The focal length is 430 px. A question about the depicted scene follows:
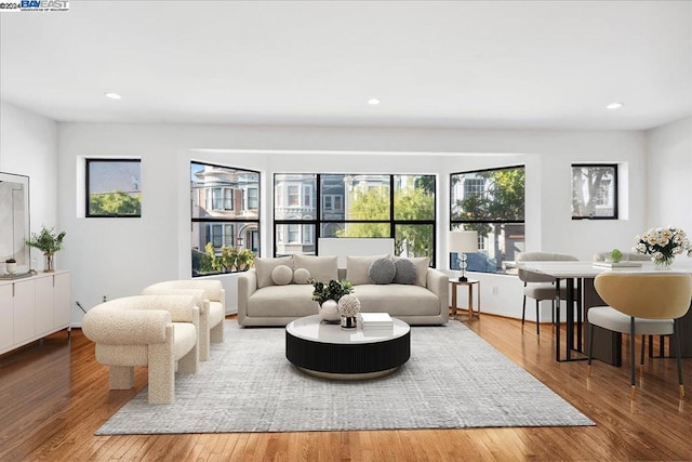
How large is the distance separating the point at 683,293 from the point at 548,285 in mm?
1949

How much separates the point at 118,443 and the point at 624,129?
656 centimetres

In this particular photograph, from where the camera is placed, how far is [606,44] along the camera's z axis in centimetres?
313

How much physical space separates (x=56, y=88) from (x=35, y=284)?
199 cm

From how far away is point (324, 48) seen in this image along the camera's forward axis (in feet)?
10.5

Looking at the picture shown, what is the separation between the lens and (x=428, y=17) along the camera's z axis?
8.93ft

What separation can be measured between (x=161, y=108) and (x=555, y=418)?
4.74 meters

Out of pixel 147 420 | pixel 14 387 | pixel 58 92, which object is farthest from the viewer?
pixel 58 92

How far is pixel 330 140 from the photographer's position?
5.71 metres

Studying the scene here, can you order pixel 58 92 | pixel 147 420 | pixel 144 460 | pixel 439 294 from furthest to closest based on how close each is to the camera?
pixel 439 294 > pixel 58 92 > pixel 147 420 > pixel 144 460

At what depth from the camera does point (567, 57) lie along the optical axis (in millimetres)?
3369

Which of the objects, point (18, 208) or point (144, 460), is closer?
point (144, 460)

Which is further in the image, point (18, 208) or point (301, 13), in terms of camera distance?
point (18, 208)

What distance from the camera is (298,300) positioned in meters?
5.28

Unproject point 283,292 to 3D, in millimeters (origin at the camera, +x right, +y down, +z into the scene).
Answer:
(-776, 769, 5398)

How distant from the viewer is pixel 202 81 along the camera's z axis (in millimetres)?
3934

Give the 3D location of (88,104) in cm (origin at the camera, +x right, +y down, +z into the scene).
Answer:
(-279, -137, 467)

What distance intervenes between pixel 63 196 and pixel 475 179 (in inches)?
224

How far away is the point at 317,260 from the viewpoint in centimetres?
602

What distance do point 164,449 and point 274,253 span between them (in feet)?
15.0

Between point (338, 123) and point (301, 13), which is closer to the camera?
point (301, 13)

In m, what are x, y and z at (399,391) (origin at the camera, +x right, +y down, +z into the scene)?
(0.40, 1.21, 3.27)

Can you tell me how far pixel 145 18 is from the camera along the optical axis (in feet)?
8.96
